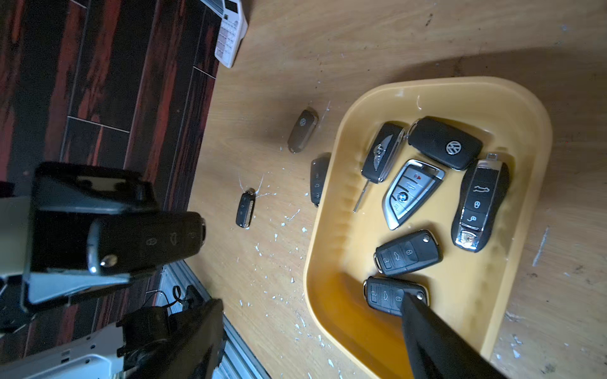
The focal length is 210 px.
1. Viewing the camera frame correctly, on which side of the gripper is the held key at pixel column 147, row 242, right or left?
left
2. Does the left side of the frame lie nearer to the held key at pixel column 147, row 242 than the right side does?
yes
3. Does the left side of the frame lie nearer to the box at pixel column 493, row 108 than the right side does?
no
